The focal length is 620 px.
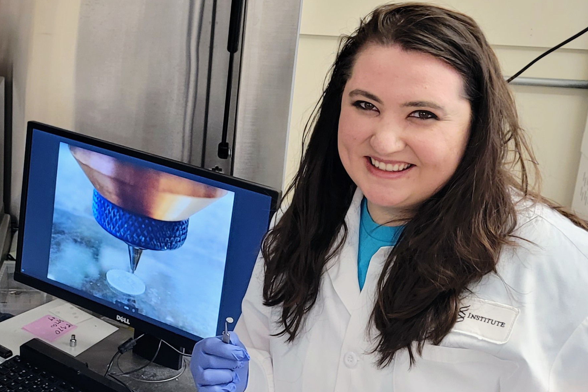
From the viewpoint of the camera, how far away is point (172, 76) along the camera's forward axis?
5.09ft

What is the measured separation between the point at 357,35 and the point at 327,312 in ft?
1.37

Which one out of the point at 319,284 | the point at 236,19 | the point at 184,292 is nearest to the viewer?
the point at 319,284

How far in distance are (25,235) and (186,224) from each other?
418 mm

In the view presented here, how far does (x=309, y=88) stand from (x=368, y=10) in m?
0.28

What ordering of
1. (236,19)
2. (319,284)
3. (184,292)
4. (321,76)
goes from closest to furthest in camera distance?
(319,284) → (184,292) → (236,19) → (321,76)

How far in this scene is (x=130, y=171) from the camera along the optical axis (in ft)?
3.84

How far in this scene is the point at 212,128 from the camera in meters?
1.57

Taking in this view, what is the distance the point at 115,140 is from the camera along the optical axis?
1607 mm

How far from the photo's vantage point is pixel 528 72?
1.71m

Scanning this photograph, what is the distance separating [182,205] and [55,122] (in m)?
0.68

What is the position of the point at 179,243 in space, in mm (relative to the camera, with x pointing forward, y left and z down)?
(1143, 211, 88)

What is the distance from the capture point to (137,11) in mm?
1515

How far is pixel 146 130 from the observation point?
5.22 feet

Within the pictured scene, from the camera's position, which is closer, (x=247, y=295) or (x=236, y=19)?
(x=247, y=295)

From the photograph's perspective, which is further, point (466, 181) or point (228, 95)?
point (228, 95)

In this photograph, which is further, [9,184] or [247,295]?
[9,184]

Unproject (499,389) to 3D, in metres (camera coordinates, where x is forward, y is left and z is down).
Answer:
(0.84, -0.28, 0.27)

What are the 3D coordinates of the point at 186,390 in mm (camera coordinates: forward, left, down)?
(1203, 210, 379)

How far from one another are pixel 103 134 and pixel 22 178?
0.32 meters

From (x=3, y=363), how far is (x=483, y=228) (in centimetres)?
92

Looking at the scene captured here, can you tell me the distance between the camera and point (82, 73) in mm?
1577

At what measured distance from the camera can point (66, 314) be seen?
1.42m
